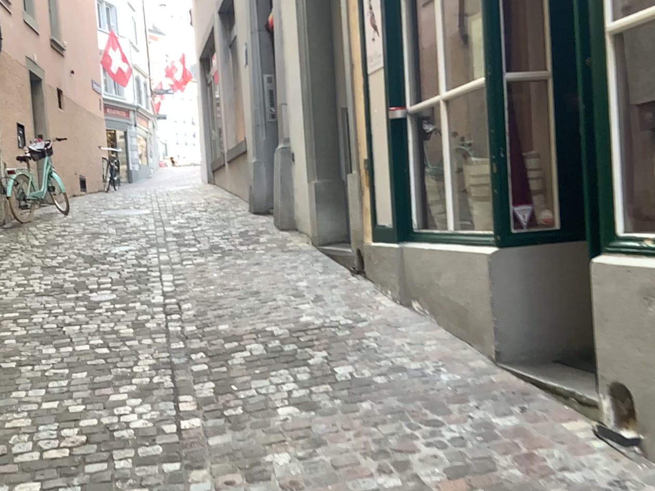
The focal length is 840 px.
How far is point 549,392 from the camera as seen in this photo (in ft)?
11.8

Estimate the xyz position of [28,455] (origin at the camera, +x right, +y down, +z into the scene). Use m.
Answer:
(-1.17, 0.82, 3.21)

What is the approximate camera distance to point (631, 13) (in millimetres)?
2982

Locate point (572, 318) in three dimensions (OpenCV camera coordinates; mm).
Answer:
(1177, 350, 4103)

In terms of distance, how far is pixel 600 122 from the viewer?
3.12m

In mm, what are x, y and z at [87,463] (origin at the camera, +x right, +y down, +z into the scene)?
(-912, 827, 3126)

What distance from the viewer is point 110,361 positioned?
4.41 m

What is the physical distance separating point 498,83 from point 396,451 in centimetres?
186

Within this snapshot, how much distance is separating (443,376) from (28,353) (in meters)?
2.34

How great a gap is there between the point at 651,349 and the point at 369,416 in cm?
114

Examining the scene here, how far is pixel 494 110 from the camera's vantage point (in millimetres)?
4022

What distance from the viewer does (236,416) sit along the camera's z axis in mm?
3537

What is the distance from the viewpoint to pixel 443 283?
459cm

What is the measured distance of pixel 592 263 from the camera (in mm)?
3096

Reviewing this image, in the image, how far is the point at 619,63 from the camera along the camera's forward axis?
3.01 metres
